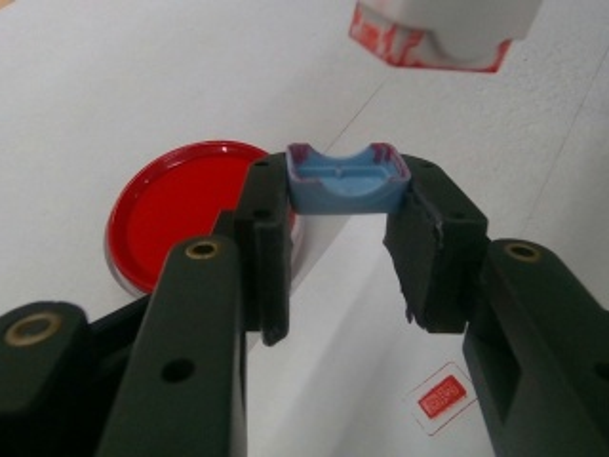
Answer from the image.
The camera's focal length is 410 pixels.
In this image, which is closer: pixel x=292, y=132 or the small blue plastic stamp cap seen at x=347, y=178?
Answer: The small blue plastic stamp cap seen at x=347, y=178
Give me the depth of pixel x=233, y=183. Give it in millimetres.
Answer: Approx. 175 mm
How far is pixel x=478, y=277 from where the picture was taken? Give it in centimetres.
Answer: Approx. 7.1 cm
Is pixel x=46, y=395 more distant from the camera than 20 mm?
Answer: Yes
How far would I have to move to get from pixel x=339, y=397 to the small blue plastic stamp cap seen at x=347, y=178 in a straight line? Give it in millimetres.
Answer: Approx. 83 mm
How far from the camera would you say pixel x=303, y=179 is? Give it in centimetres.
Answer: Approx. 8.2 cm
